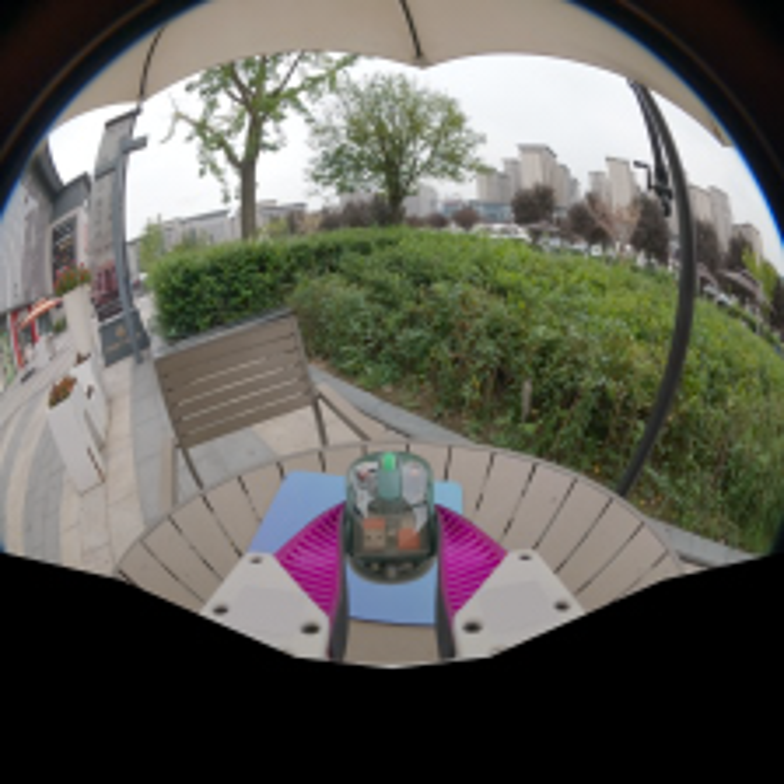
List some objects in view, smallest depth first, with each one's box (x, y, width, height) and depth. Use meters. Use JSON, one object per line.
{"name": "blue mat", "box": [248, 472, 214, 154], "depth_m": 0.401}
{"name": "brown slatted chair", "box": [154, 308, 242, 203], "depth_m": 0.843}

